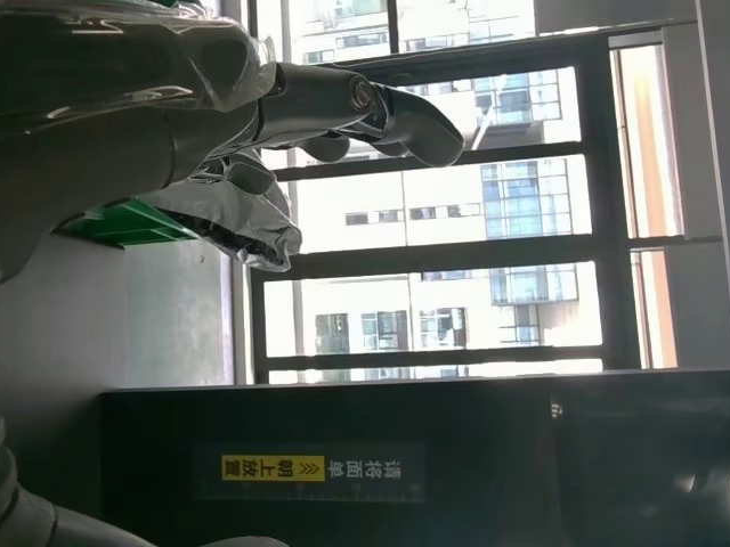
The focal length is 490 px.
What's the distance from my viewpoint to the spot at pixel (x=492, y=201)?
2.53m

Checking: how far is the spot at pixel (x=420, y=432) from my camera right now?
0.37m

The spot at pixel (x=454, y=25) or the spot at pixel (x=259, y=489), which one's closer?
The spot at pixel (x=259, y=489)

